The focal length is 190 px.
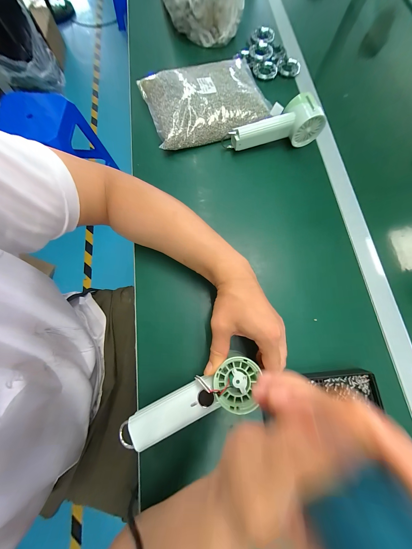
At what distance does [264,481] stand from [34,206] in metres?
0.293

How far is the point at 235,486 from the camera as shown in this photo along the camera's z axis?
0.098m

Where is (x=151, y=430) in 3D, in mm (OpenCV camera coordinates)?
(-66, 188, 222)

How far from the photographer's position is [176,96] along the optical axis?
0.370 metres

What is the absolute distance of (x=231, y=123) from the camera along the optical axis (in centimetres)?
38.2

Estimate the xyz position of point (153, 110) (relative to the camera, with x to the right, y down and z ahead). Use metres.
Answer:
(-0.109, -0.339, 0.384)

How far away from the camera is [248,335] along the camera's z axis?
0.217 metres

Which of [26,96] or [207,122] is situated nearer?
[207,122]

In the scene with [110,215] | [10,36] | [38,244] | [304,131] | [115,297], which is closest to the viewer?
[38,244]

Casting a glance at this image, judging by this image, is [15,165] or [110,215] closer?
[15,165]

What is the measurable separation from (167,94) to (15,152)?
32.4cm

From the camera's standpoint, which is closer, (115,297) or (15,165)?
(15,165)

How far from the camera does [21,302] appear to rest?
8.36 inches

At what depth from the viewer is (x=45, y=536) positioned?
0.308 m

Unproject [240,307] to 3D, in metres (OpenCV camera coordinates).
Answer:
(0.040, 0.040, 0.218)

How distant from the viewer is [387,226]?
144.8cm

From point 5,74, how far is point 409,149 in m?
2.385

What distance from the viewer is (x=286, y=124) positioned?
1.163ft

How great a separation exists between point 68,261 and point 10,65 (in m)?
1.150

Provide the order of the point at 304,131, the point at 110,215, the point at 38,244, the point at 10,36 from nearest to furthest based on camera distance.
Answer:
the point at 38,244
the point at 110,215
the point at 304,131
the point at 10,36

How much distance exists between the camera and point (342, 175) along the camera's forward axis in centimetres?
43.6

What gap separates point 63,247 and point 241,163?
3.765 feet

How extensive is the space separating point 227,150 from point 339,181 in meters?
0.287
